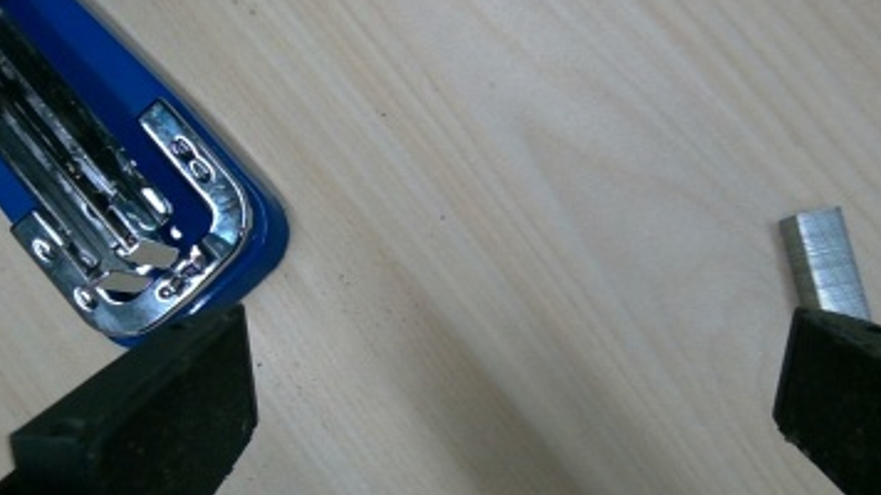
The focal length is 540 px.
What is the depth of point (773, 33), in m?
0.154
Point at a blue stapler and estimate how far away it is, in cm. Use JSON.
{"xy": [152, 231], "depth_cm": 13.4}
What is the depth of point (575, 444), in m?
0.145
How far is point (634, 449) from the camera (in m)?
0.145
